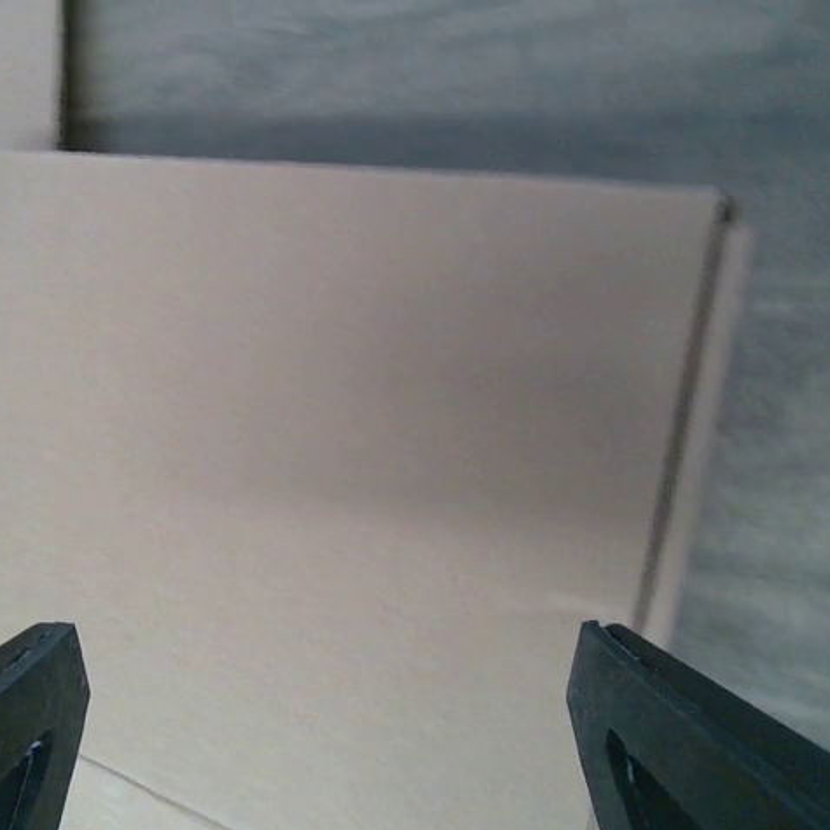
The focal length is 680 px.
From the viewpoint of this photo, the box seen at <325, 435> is 0.182m away.
